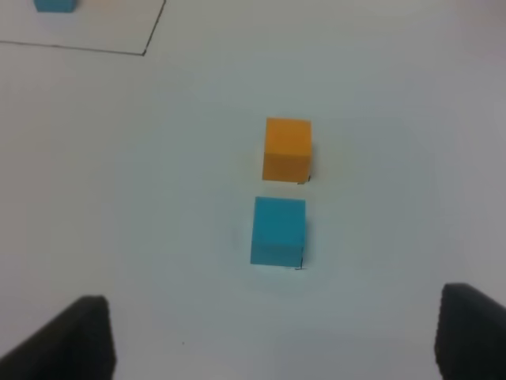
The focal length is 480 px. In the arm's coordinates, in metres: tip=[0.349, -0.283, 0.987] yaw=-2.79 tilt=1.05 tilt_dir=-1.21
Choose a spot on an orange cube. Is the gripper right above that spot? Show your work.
Orange cube: at (286, 147)
Going straight down, the gripper lands: below the image
Offset right in the image ~ 0.031 m
Offset up in the image ~ 0.229 m
Image right, in the arm's axes = (cos(yaw), sin(yaw)) = (cos(-2.79), sin(-2.79)) = (-0.939, -0.344)
Image up, in the arm's axes = (-sin(yaw), cos(yaw)) = (0.344, -0.939)
Move = offset right * image right + offset up * image up = 0.031 * (-0.939, -0.344) + 0.229 * (0.344, -0.939) = (0.050, -0.226) m
New position = tip + move = (0.349, -0.283) + (0.050, -0.226) = (0.399, -0.509) m
Length of the move = sqrt(0.050**2 + (-0.226)**2) = 0.231 m
Lined up (within 0.02 m)? 0.231 >= 0.02, so no
